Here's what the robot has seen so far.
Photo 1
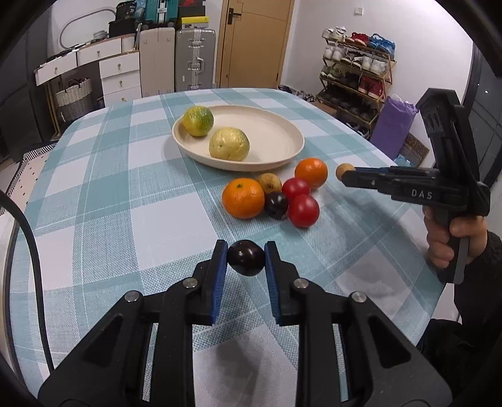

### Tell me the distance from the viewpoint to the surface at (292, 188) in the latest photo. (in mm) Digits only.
223

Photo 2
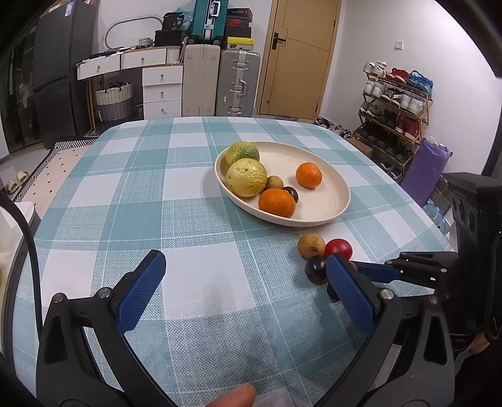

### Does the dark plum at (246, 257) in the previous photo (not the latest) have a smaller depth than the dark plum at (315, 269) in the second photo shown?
Yes.

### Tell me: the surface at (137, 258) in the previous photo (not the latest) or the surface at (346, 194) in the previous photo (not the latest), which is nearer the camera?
surface at (137, 258) in the previous photo (not the latest)

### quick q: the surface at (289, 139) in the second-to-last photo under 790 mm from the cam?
Yes.

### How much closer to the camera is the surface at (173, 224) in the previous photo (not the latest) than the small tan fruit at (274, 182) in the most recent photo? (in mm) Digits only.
80

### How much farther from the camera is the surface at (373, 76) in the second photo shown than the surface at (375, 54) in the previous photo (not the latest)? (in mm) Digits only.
319

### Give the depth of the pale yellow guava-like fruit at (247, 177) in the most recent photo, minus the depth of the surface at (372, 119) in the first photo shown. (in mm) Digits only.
-1210

